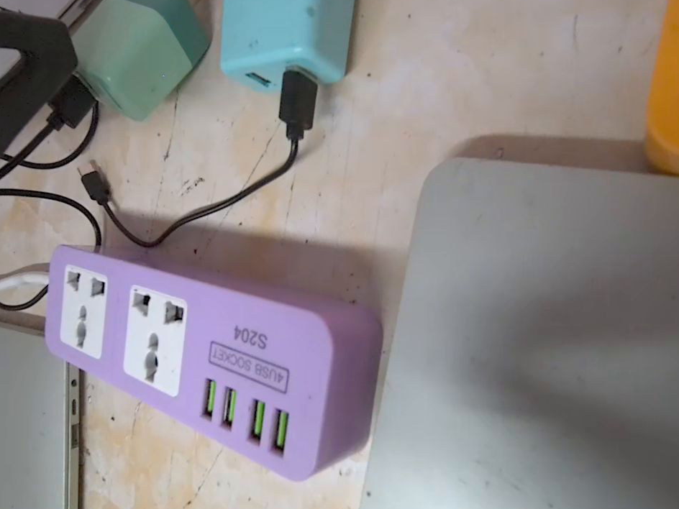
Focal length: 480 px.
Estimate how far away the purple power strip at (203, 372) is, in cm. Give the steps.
Actual size ≈ 5.1 cm
Endpoints: (192, 428), (224, 277)
Size in pixels = √((224 - 192)² + (428 - 277)²) = 154 px
Distance = focal length × actual size / size in pixels = 480 × 5.1 / 154 = 15.9 cm
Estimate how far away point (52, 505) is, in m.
0.271
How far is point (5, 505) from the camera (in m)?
0.305
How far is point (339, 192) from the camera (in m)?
0.171
